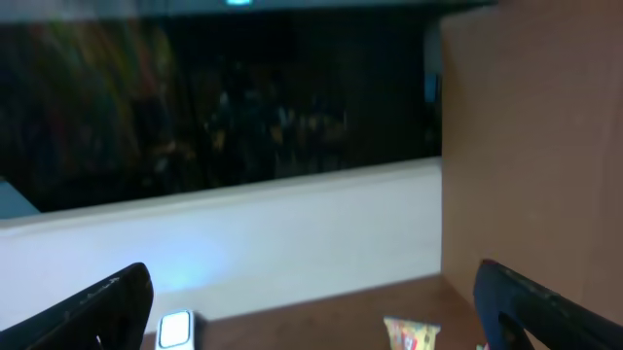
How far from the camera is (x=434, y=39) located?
765 millimetres

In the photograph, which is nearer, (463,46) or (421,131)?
(463,46)

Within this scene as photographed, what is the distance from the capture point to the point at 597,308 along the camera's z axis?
0.51 meters

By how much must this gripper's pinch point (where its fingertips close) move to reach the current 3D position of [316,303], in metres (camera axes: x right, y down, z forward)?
(0.024, 0.344, 0.822)

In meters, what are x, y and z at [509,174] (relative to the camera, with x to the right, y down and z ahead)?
(0.403, 0.002, 0.629)

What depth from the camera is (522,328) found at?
0.08m

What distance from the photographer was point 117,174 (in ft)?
2.43

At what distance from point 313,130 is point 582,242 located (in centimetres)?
56.3

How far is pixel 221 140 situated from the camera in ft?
2.50

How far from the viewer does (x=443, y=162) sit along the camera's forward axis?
2.814ft

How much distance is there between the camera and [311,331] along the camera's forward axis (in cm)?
82.7

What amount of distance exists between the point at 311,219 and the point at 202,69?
1.491ft

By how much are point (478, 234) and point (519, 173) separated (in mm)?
219

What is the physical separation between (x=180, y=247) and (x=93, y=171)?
0.886 feet

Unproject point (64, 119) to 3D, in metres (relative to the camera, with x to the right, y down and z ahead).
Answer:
(-0.535, -0.120, 0.686)

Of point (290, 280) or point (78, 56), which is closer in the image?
point (78, 56)

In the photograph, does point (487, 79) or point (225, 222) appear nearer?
point (487, 79)

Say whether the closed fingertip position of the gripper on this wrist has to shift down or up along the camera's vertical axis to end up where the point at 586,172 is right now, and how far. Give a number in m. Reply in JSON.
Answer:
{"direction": "up", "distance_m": 0.037}

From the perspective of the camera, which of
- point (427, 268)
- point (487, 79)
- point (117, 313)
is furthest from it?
point (427, 268)

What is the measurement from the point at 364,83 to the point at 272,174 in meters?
0.33

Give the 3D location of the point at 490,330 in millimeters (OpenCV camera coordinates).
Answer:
(50, 43, 86)

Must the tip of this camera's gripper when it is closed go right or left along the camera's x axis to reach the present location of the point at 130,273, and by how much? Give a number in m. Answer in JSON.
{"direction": "left", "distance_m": 0.048}

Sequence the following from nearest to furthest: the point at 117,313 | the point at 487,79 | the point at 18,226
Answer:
the point at 117,313 < the point at 487,79 < the point at 18,226

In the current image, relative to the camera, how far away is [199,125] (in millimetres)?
742

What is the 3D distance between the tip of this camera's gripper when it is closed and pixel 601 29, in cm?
55.9

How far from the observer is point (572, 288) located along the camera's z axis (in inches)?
21.25

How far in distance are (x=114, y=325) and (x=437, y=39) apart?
33.95 inches
